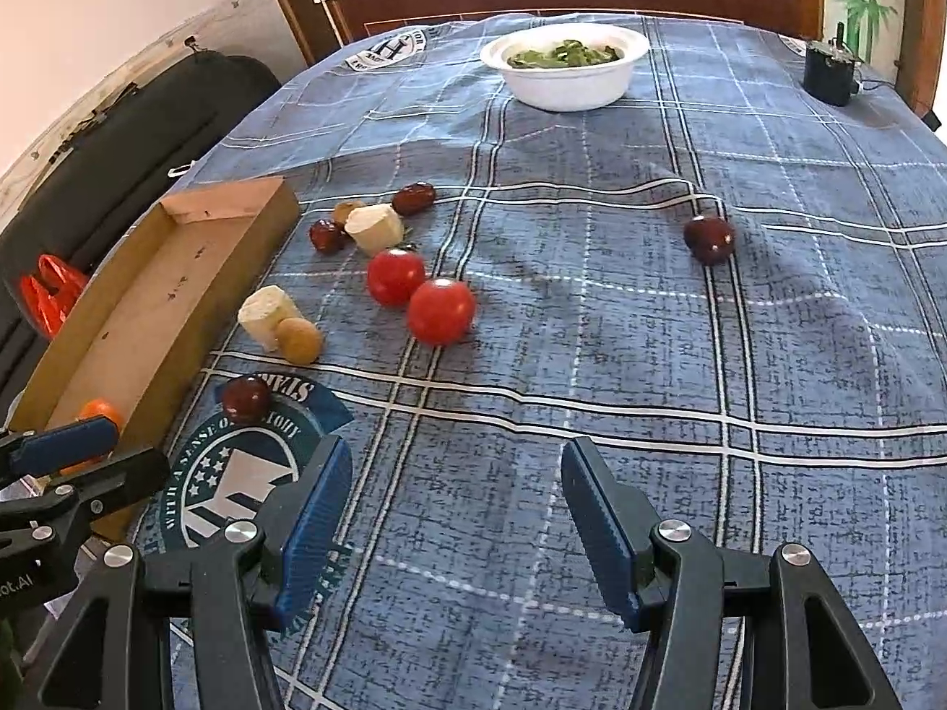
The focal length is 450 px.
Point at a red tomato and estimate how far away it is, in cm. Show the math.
Position in the image: (440, 313)
Endpoints: (434, 345), (448, 278)
Size in the image = sqrt((448 - 434)^2 + (345 - 278)^2) = 68 px
Real size: about 3.3 cm
Depth = focal length * real size / size in the image = 450 * 3.3 / 68 = 21.8 cm
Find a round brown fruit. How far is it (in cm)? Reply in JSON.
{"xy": [708, 237], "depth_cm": 20.4}
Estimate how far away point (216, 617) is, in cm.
5.1
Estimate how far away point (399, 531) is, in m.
0.173
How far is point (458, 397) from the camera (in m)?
0.207
